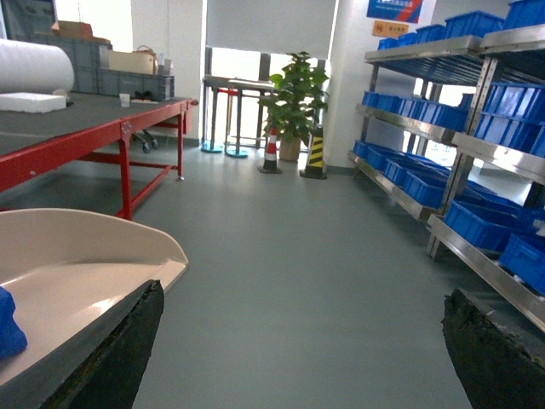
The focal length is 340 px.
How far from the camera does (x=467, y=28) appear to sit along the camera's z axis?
2.186 metres

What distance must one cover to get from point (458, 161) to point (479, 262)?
0.746 metres

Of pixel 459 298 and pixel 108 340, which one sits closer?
pixel 108 340

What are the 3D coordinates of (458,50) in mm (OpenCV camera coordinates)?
(1149, -1030, 2174)

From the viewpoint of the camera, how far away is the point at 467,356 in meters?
0.092

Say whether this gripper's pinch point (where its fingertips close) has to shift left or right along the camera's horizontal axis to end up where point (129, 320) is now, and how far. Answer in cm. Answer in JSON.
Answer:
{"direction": "left", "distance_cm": 4.4}

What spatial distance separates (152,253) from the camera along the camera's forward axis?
342 millimetres

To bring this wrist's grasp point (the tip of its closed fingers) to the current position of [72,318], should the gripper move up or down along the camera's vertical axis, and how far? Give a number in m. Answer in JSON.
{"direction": "down", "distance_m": 0.065}

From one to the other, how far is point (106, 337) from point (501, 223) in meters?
2.692

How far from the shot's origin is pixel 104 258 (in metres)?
0.342

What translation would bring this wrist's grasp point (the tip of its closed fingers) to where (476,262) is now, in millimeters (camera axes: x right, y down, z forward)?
(1081, 262, 1773)

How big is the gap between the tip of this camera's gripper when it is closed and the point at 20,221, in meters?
0.331

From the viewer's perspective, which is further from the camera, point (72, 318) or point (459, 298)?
point (72, 318)

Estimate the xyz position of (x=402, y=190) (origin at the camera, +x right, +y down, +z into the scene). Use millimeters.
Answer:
(1028, -171, 2845)

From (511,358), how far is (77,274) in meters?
0.351

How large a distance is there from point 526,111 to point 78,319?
205.3 cm

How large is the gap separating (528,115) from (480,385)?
6.628 ft

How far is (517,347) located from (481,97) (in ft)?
8.240

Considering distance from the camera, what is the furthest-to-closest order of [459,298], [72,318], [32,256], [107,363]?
[32,256] → [72,318] → [459,298] → [107,363]

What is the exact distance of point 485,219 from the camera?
89.40 inches

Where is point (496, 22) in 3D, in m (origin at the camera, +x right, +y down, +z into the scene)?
(1.356, -1.182, 2.126)

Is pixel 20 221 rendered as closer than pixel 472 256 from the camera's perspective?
Yes

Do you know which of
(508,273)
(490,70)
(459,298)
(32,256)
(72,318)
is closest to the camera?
(459,298)

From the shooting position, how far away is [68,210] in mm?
337

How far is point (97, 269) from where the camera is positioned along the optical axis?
0.332 m

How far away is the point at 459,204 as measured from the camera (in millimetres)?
2126

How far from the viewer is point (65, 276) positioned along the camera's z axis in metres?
0.320
